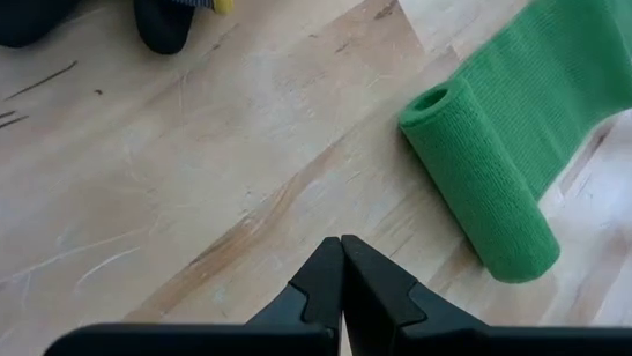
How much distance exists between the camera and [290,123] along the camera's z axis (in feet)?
0.512

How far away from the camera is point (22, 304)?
0.358 feet

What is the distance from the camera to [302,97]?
15.9 cm

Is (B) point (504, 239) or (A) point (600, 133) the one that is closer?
(B) point (504, 239)

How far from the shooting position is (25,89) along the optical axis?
11.3cm

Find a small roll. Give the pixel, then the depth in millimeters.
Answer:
[480,191], 178 millimeters

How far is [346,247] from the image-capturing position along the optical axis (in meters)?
0.093

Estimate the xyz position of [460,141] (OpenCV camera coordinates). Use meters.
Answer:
(0.065, -0.016, 0.169)

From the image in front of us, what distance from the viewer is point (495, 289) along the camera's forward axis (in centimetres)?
21.4

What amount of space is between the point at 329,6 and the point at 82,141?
115mm

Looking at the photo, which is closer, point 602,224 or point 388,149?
point 388,149

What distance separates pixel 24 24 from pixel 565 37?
28.7 centimetres

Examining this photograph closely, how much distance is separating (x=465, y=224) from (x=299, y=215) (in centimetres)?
9.1

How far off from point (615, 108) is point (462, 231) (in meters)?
0.164

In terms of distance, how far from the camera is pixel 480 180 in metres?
0.177

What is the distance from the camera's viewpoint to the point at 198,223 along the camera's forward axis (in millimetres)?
136

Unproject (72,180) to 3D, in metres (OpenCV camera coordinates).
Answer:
(-0.078, 0.001, 0.117)

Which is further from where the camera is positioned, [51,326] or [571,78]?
[571,78]
